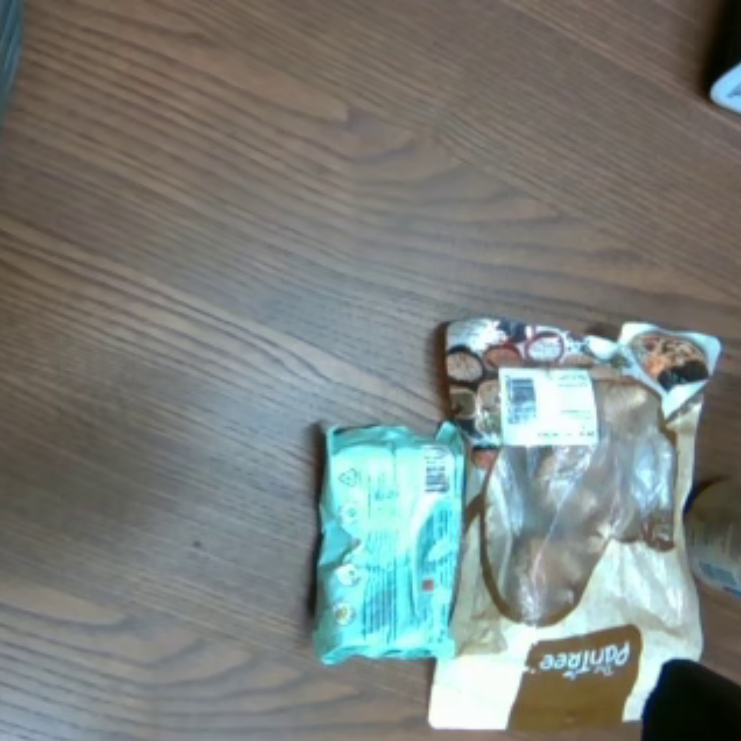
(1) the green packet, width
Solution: Roughly 6.9 cm
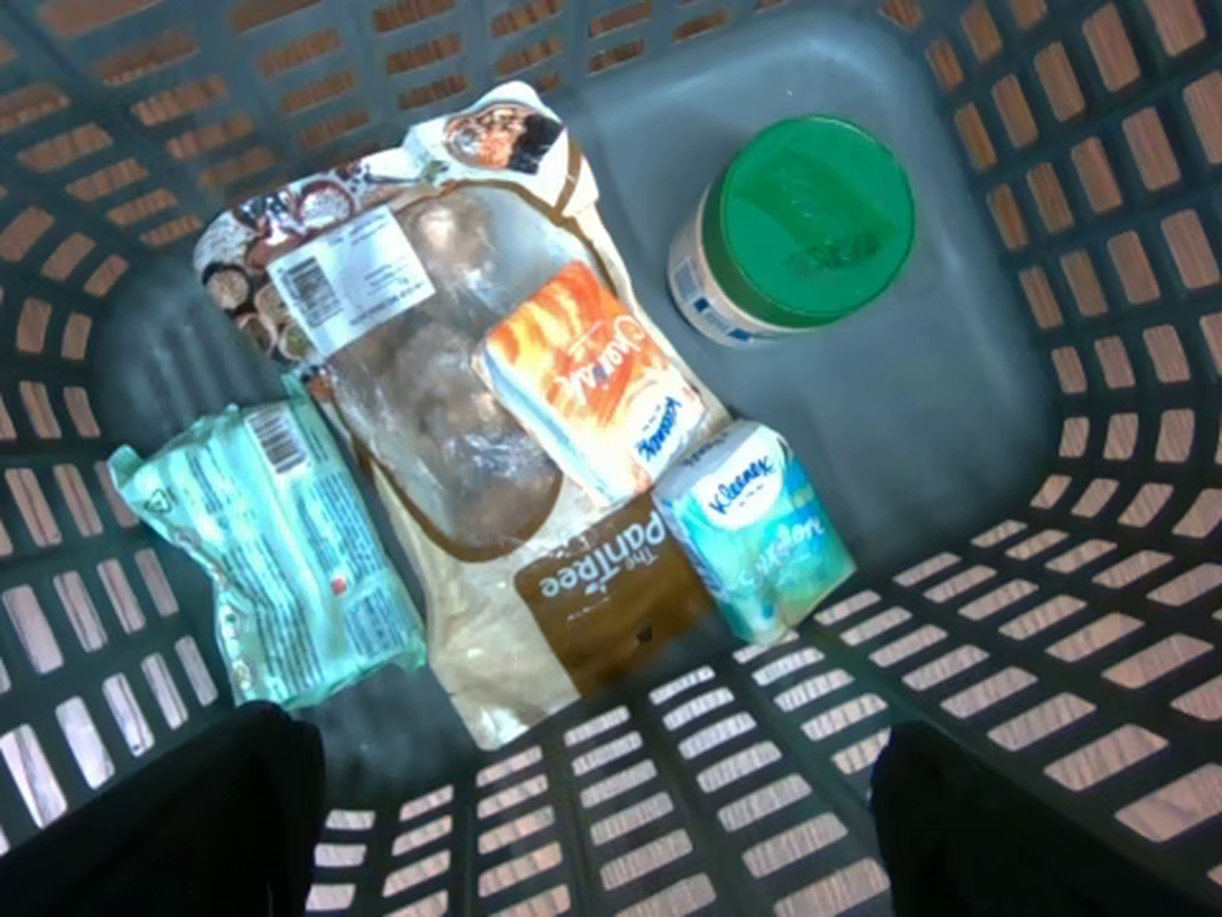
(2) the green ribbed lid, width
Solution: Roughly 6.6 cm
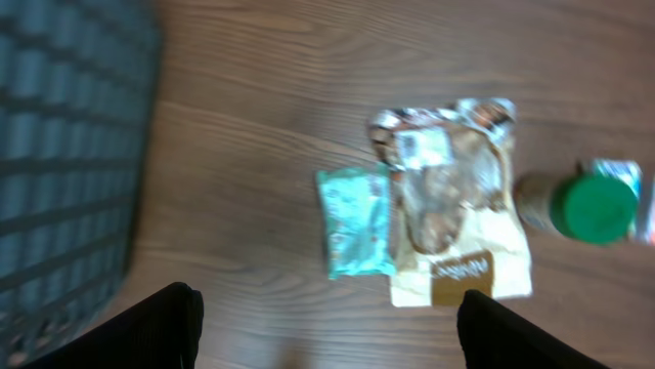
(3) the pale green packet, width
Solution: Roughly 6.9 cm
